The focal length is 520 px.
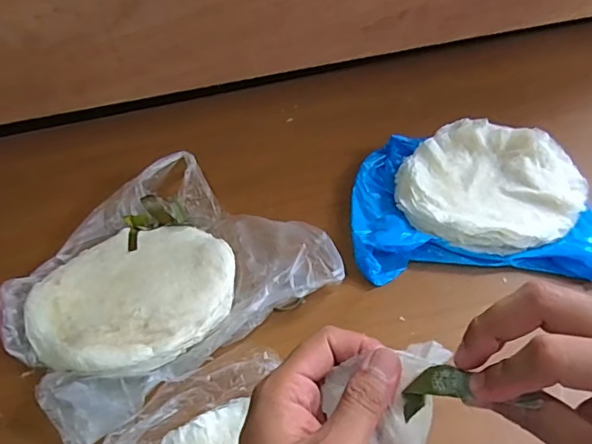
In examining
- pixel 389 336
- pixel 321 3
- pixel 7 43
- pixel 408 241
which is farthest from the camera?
pixel 321 3

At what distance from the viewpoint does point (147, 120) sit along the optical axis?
87.7 centimetres

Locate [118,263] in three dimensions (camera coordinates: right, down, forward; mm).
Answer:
(-200, 47, 598)

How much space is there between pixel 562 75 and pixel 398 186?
1.371 feet

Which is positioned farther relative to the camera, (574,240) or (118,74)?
(118,74)

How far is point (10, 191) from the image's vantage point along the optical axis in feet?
2.495

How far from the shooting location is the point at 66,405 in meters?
0.474

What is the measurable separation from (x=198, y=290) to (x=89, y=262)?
14.0cm

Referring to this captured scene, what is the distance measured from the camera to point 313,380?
27.6 cm

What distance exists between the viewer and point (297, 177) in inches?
28.71

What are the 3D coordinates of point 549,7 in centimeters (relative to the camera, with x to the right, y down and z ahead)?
(47.2, -39.8, 95.7)

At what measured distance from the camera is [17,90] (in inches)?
32.50

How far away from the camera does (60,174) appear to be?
0.779 meters

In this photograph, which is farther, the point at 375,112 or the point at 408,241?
the point at 375,112

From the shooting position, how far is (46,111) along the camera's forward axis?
0.860 m

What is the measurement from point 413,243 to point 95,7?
56.9cm

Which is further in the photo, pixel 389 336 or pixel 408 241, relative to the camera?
pixel 408 241

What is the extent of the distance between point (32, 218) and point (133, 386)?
0.336 metres

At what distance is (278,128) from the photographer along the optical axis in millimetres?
833

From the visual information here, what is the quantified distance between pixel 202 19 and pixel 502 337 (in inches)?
28.37

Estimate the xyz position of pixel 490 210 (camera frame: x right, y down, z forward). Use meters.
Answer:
(0.229, -0.013, 0.607)

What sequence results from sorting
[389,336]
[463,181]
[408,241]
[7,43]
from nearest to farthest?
1. [389,336]
2. [408,241]
3. [463,181]
4. [7,43]

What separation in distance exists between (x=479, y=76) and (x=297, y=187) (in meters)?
0.414
